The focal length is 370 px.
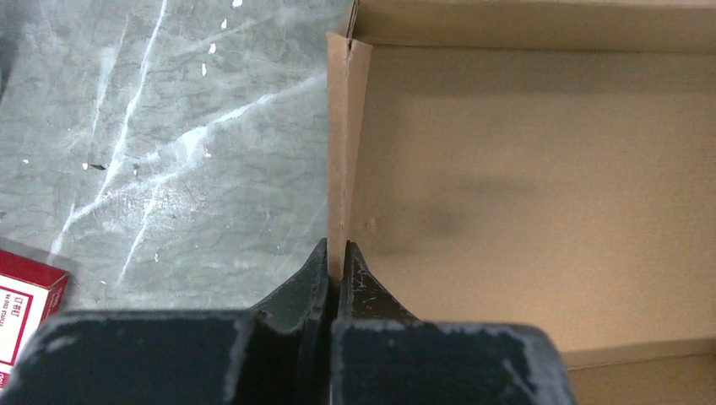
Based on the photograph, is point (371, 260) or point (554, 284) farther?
point (554, 284)

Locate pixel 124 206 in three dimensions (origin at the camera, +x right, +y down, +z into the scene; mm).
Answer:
(-105, 1, 163)

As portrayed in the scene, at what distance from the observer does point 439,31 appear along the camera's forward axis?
141mm

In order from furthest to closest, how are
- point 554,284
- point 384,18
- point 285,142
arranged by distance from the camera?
point 554,284, point 285,142, point 384,18

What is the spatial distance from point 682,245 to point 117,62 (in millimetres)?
291

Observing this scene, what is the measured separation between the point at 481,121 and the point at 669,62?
9.2 centimetres

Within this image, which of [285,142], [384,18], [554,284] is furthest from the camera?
[554,284]

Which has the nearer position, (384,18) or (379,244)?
(384,18)

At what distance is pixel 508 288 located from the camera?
191 mm

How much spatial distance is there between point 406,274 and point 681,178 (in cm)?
15.0

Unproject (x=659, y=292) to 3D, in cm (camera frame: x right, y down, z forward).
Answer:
(17.4, 5.0, 20.7)

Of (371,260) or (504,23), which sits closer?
(504,23)

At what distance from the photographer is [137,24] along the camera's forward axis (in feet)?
0.459

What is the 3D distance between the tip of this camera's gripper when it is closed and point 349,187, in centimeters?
2.6

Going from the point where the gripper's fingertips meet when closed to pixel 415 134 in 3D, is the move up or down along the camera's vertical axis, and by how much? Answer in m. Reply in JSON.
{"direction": "up", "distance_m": 0.048}

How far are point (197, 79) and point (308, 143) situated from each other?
5.2cm

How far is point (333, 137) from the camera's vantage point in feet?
0.357

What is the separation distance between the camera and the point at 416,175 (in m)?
0.164

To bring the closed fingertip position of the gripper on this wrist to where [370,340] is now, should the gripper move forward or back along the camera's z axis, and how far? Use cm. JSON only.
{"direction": "back", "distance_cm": 11.7}

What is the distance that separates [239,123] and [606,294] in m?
0.214

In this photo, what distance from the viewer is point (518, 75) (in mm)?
157

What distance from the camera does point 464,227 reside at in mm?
176

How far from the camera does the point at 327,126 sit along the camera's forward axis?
16.1 cm

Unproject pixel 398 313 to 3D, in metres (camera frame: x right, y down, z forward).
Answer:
(0.009, 0.023, 0.078)

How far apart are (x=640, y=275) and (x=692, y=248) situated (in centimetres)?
3.2

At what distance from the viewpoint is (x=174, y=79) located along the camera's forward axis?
0.485ft

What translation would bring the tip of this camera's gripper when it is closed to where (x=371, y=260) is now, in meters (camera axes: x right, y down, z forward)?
(0.013, 0.009, 0.024)
